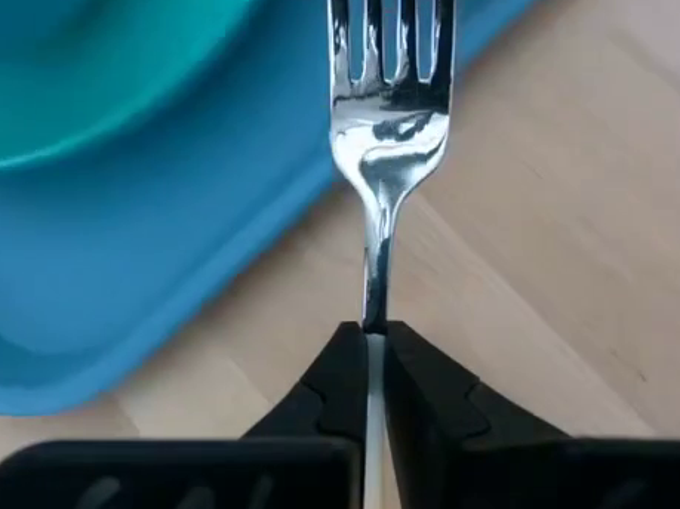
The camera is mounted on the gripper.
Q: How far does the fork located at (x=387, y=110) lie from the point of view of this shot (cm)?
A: 10
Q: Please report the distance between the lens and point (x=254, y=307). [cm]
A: 19
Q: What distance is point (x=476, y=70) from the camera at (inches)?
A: 8
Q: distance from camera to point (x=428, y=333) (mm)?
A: 177
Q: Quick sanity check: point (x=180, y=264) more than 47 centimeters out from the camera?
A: no
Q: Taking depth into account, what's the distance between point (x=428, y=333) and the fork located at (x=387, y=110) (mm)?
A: 97
